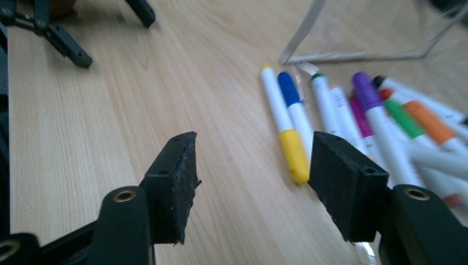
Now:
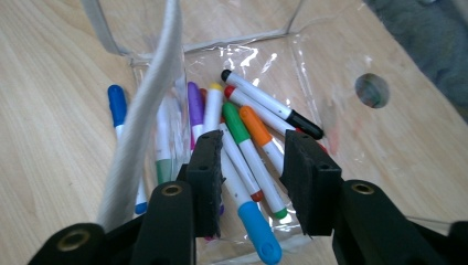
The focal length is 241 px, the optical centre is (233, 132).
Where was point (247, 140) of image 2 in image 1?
[423, 136]
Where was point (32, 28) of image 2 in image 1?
[197, 32]
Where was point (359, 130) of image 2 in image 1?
out of view
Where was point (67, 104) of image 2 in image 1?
[226, 87]
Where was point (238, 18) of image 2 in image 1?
[372, 43]
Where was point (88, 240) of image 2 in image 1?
on the gripper
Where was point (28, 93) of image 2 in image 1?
[191, 75]
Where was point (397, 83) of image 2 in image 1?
out of view
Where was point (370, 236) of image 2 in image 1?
on the gripper
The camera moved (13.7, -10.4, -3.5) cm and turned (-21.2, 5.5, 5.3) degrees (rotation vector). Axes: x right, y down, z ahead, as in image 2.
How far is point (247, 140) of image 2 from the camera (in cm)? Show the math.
In image 1: (423, 136)
Lens distortion: small
Corrected for the turn = (423, 136) rotated by (21.2, -5.5, -5.3) degrees = (396, 29)
Parallax in x = 396 - 247 = 149 px
Pixels from centre = 396 - 233 = 163 px
Depth = (focal length · move right - pixels from centre · move ahead) / parallax = (241 · 13.7 - 163 · (-3.5)) / 149 = (3301.7 - (-570.5)) / 149 = 3872.2 / 149 = 26.0 cm
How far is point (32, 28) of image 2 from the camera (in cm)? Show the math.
In image 1: (197, 32)
Lens distortion: small
Corrected for the turn = (197, 32) rotated by (21.2, -5.5, -5.3) degrees = (142, -96)
Parallax in y = -96 - 28 = -124 px
Pixels from centre = -96 - 132 = -228 px
Depth = (focal length · move down - pixels from centre · move ahead) / parallax = (241 · (-10.4) - (-228) · (-3.5)) / (-124) = (-2506.4 - 798) / (-124) = -3304.4 / (-124) = 26.6 cm
